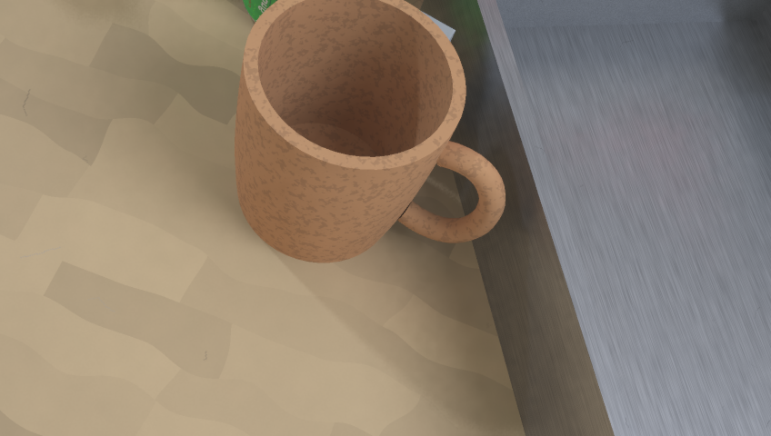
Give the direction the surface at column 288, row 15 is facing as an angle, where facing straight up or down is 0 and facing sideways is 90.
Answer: Approx. 90 deg.
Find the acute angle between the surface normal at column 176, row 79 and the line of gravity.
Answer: Approx. 0 deg.
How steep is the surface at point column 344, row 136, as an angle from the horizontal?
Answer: Approx. 0 deg.
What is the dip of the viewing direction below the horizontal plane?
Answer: Approx. 59 deg.
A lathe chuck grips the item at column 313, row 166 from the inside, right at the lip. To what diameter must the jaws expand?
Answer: Approx. 2.7 inches.
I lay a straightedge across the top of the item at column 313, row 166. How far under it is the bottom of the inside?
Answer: Approx. 3.1 inches.
